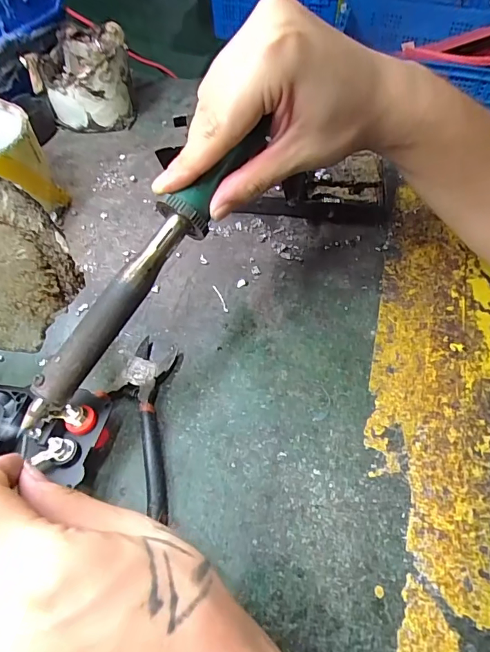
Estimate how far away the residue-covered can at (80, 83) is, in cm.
41.9
